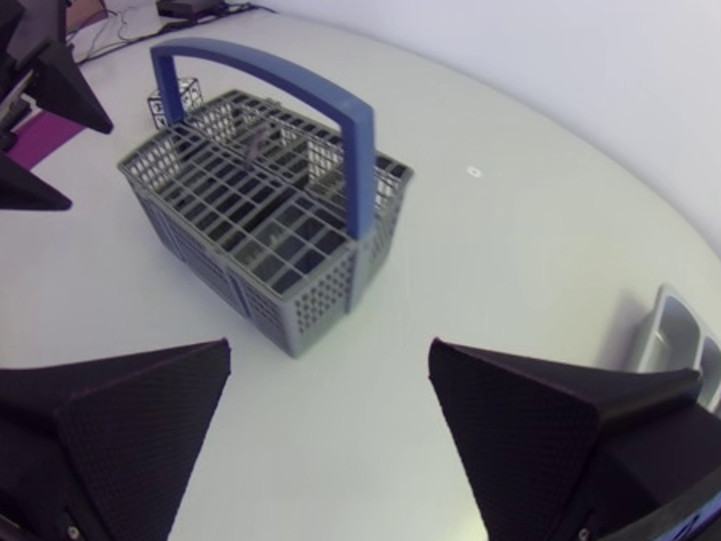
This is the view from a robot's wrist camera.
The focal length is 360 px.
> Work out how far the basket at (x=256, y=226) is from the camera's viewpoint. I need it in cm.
approximately 24.3 cm
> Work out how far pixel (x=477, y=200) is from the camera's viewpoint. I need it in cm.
approximately 42.6 cm
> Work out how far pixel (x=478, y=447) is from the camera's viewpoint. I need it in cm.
approximately 7.6 cm
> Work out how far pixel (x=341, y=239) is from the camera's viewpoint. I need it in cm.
approximately 23.2 cm
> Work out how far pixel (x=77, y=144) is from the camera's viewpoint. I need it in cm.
approximately 45.1 cm
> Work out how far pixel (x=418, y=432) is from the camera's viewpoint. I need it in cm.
approximately 28.0 cm
